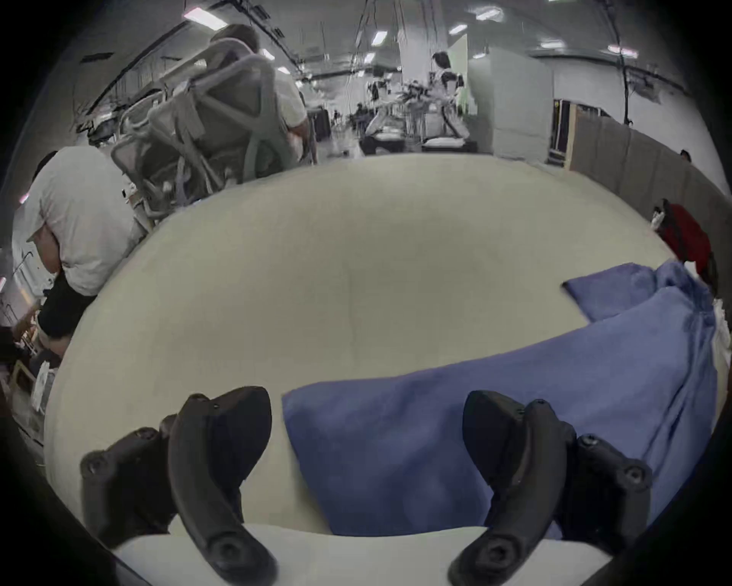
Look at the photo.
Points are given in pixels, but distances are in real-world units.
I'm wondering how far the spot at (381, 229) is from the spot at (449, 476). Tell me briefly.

About 26.1 centimetres apart.

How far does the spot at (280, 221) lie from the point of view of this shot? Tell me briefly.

About 36.9 centimetres from the camera.

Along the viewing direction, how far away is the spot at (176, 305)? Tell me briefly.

Estimated at 23.7 centimetres.

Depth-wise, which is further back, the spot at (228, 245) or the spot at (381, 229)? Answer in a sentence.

The spot at (228, 245) is farther.

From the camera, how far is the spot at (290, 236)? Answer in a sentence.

The depth is 30.9 centimetres.

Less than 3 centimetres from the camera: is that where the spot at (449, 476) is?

No.

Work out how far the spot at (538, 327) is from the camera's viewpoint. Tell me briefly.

Around 13.0 centimetres.

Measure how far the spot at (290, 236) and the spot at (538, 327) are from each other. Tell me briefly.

approx 32.4 centimetres

